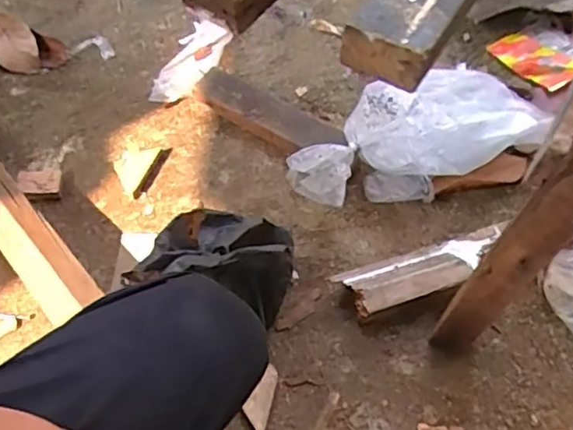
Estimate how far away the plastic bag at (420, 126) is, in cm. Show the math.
Opposite edges: (286, 172), (553, 116)
Physical span: about 37.0 cm
Apparent span = sqrt((553 - 286)^2 + (172 - 116)^2) = 273 px
Focal length: about 600 px
Distance from the camera = focal length * physical span / apparent span = 600 * 37.0 / 273 = 81.3 cm
